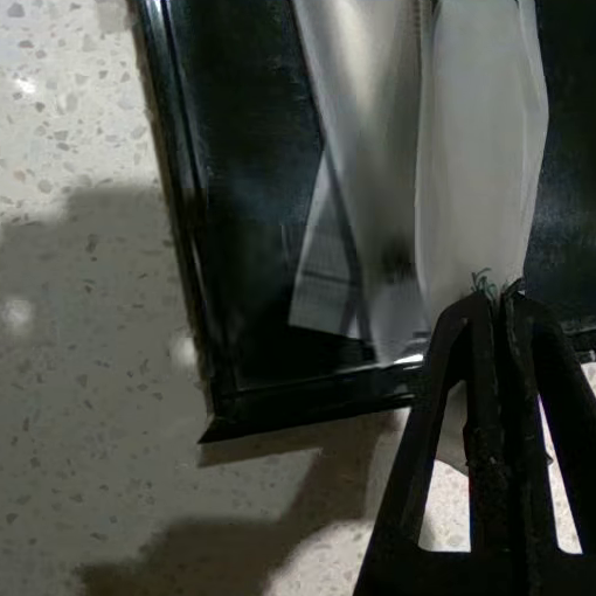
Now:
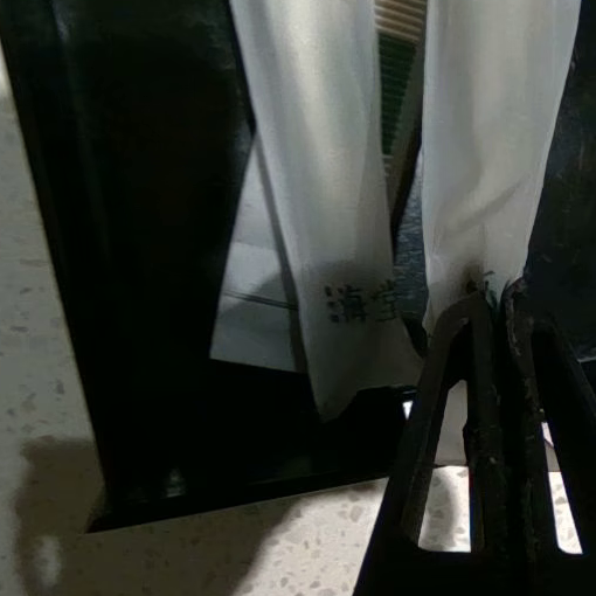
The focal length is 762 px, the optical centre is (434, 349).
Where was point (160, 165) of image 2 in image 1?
[250, 175]
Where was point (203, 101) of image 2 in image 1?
[284, 125]
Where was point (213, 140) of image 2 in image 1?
[291, 155]
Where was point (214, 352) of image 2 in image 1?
[292, 320]
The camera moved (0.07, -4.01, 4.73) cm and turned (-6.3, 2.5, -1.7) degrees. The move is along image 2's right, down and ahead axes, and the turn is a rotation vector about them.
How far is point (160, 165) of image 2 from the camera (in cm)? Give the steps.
Match in image 1: (250, 175)
Lens distortion: small
Without the rotation = (250, 175) rotated by (6.3, -2.5, 1.7) degrees = (215, 75)
Shift in y = 75 - 165 = -90 px
Pixels from centre = 75 - 349 = -274 px
Depth = (focal length × move down - pixels from centre × move ahead) / shift = (762 × (-4.01) - (-274) × 4.73) / (-90) = (-3055.62 - (-1296.02)) / (-90) = -1759.6 / (-90) = 19.6 cm
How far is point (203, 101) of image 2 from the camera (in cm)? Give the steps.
Match in image 1: (284, 125)
Lens distortion: small
Without the rotation = (284, 125) rotated by (6.3, -2.5, 1.7) degrees = (251, 23)
Shift in y = 23 - 101 = -78 px
Pixels from centre = 23 - 349 = -326 px
Depth = (focal length × move down - pixels from centre × move ahead) / shift = (762 × (-4.01) - (-326) × 4.73) / (-78) = (-3055.62 - (-1541.98)) / (-78) = -1513.64 / (-78) = 19.4 cm
